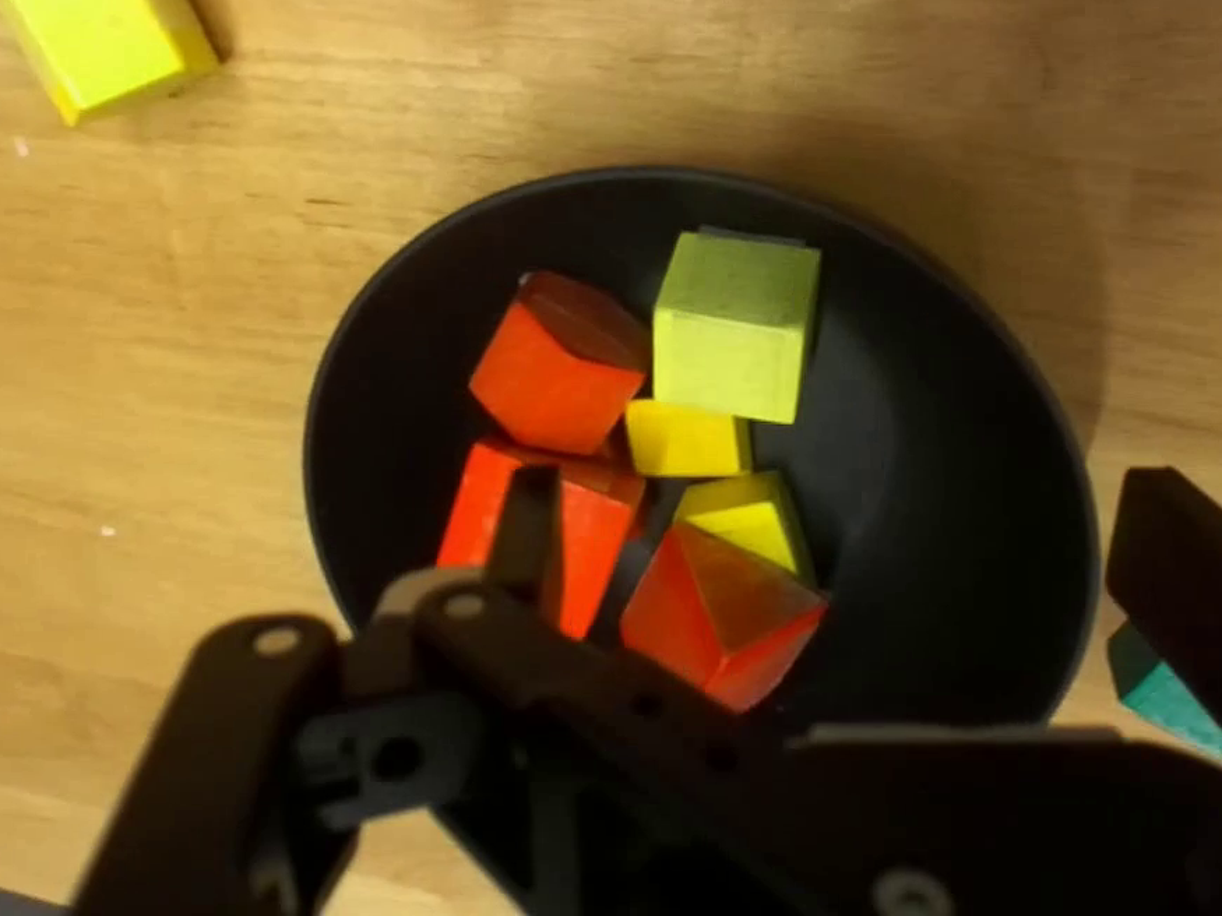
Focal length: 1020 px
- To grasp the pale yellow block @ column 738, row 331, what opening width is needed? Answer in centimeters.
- about 3.4 cm
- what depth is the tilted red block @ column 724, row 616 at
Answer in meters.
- about 0.241 m
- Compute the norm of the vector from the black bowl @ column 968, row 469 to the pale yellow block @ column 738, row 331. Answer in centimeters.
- about 6.8 cm
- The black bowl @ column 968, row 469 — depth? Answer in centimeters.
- about 24.2 cm
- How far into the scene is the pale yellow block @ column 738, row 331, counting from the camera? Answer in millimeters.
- about 219 mm
